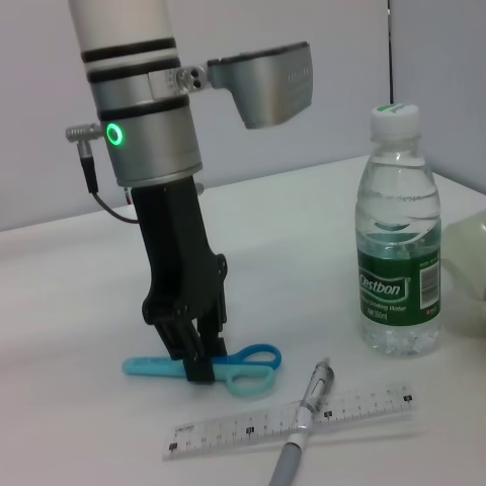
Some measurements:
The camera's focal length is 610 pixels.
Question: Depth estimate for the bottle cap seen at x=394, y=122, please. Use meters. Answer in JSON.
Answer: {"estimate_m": 0.392}

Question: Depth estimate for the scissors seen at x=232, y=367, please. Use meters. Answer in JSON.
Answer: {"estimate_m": 0.447}

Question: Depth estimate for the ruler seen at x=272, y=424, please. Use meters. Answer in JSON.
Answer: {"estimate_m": 0.386}

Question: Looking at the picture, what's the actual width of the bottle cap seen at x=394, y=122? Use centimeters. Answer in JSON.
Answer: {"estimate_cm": 3.1}

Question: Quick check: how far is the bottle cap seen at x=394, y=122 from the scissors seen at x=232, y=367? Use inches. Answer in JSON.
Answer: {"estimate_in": 8.2}

